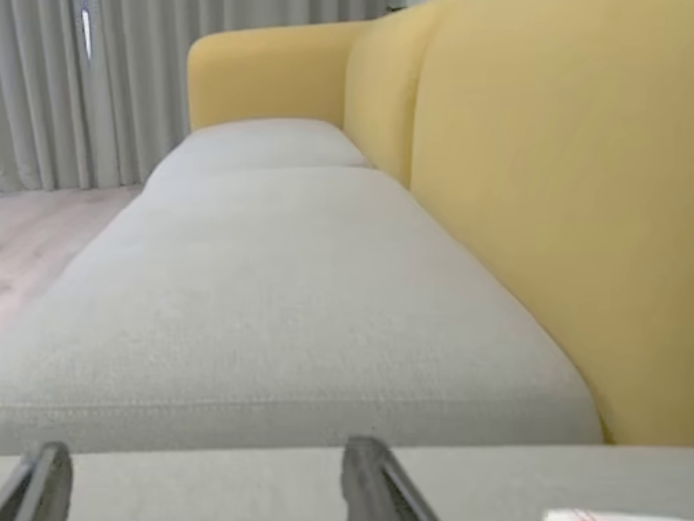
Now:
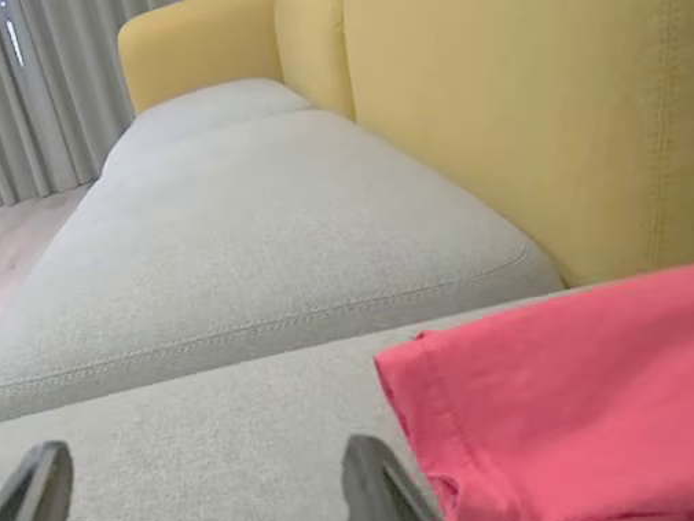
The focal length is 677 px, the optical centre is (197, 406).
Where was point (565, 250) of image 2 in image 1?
[611, 390]
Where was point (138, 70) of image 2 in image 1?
[201, 87]
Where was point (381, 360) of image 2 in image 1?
out of view
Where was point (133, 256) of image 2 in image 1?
[163, 294]
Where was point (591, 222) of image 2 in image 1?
[644, 368]
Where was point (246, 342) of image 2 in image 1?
[262, 418]
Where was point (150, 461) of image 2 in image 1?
out of view
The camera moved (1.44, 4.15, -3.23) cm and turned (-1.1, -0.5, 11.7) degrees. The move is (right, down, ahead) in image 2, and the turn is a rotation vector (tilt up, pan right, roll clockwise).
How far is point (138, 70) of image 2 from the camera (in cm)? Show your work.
Same point in image 1: (201, 87)
Lens distortion: small
Without the rotation = (201, 87) rotated by (1.1, 0.5, -11.7) degrees = (140, 76)
Parallax in y = 76 - 70 = 6 px, too small to triangulate
Estimated depth ≈ 259.4 cm
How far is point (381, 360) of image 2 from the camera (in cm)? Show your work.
Same point in image 1: out of view, so can't triangulate
Estimated depth ≈ 23.9 cm
